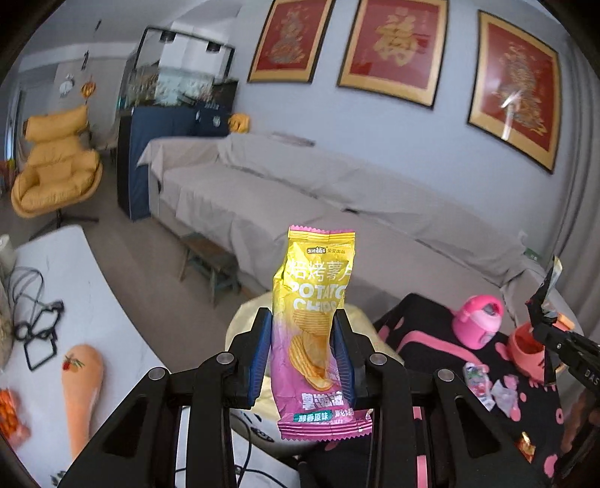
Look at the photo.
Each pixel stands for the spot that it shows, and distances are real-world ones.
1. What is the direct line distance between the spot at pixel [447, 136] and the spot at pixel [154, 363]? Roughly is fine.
Approximately 1.66 m.
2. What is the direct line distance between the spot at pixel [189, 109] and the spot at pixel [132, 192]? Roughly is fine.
Approximately 0.78 m.
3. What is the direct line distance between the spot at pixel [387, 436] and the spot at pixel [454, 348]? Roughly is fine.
Approximately 0.48 m.
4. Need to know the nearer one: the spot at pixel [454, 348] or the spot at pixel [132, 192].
The spot at pixel [454, 348].
